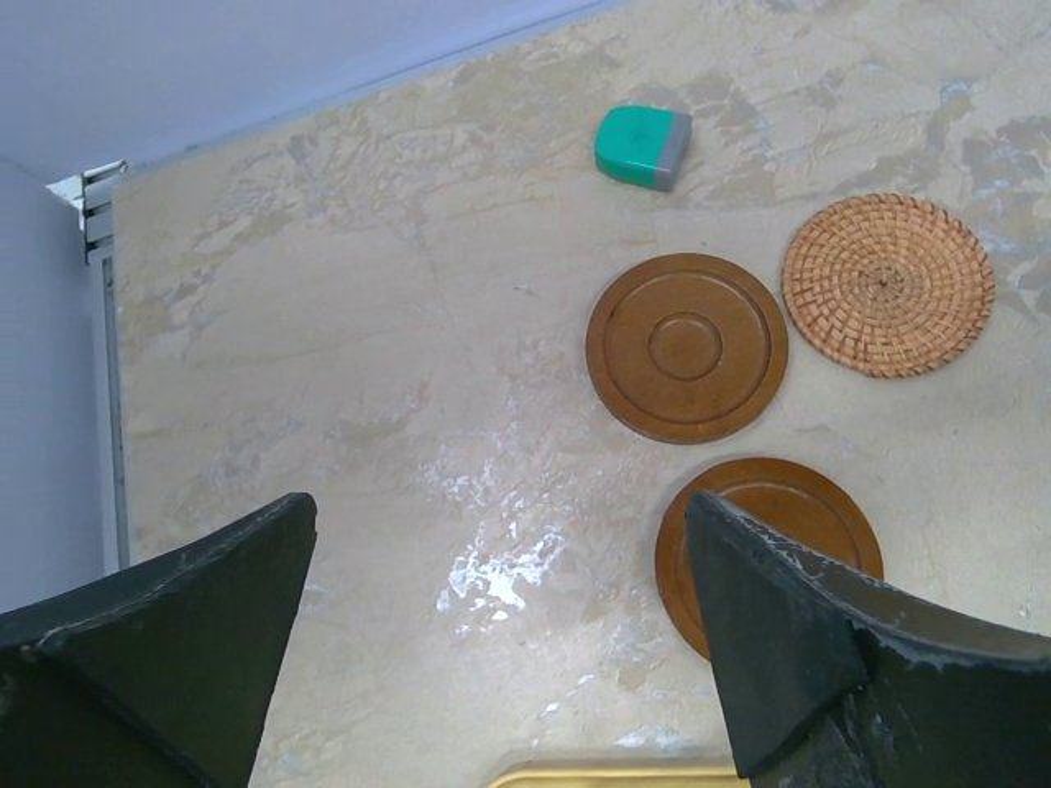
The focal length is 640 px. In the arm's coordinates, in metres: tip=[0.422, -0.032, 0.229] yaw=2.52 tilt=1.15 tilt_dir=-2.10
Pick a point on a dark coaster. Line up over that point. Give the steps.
Dark coaster: pixel (688, 347)
Spot straight below the gripper: (591, 561)
Offset right in the image ~ 0.059 m
Offset up in the image ~ 0.115 m
Image right, in the arm's axes = (cos(yaw), sin(yaw)) = (cos(2.52), sin(2.52)) = (-0.813, 0.582)
Image up, in the arm's axes = (-sin(yaw), cos(yaw)) = (-0.582, -0.813)
Move = offset right * image right + offset up * image up = 0.059 * (-0.813, 0.582) + 0.115 * (-0.582, -0.813) = (-0.115, -0.059) m
Goal = tip + move = (0.422, -0.032) + (-0.115, -0.059) = (0.307, -0.091) m
Distance to move = sqrt((-0.115)**2 + (-0.059)**2) = 0.129 m
Lined up to begin with (within 0.02 m)? 0.129 >= 0.02, so no
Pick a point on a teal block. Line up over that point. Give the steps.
Teal block: pixel (641, 142)
Spot straight below the gripper: (591, 561)
Offset right in the image ~ 0.039 m
Offset up in the image ~ 0.239 m
Image right, in the arm's axes = (cos(yaw), sin(yaw)) = (cos(2.52), sin(2.52)) = (-0.813, 0.582)
Image up, in the arm's axes = (-sin(yaw), cos(yaw)) = (-0.582, -0.813)
Move = offset right * image right + offset up * image up = 0.039 * (-0.813, 0.582) + 0.239 * (-0.582, -0.813) = (-0.171, -0.172) m
Goal = tip + move = (0.422, -0.032) + (-0.171, -0.172) = (0.251, -0.204) m
Distance to move = sqrt((-0.171)**2 + (-0.172)**2) = 0.243 m
Lined up to begin with (within 0.02 m)? 0.243 >= 0.02, so no
